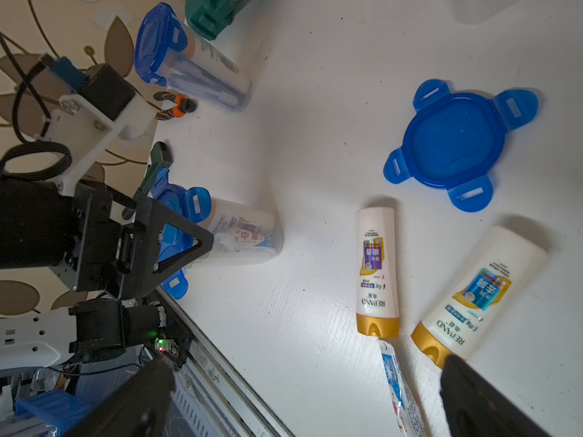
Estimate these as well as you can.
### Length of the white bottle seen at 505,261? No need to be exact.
12 centimeters

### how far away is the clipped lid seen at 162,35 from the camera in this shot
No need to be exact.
32 centimeters

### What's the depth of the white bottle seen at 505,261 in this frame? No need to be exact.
20 centimeters

